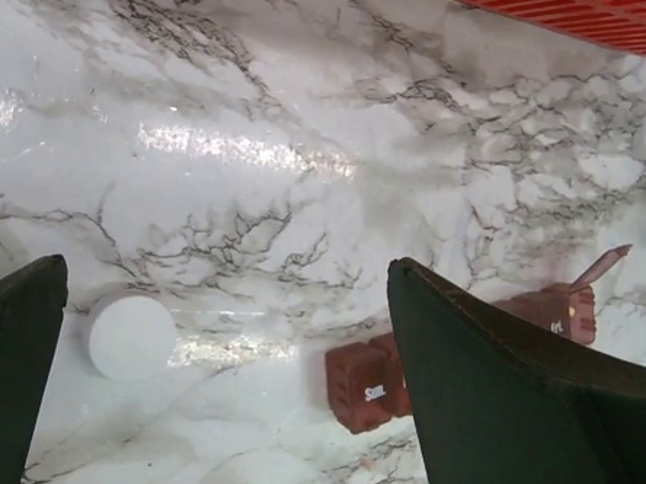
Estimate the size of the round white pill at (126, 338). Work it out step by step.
Real size ≈ 3.9 cm
Endpoints: (88, 338), (175, 338)
Size in the image = 175 − 88 = 87 px
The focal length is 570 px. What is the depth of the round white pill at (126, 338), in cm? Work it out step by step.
Depth = focal length × real size / size in the image = 570 × 3.9 / 87 = 25.6 cm
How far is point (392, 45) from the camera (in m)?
0.31
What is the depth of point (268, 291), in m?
0.29
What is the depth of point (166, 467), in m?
0.27
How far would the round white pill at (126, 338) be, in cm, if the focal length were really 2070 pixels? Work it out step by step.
Depth = focal length × real size / size in the image = 2070 × 3.9 / 87 = 92.8 cm
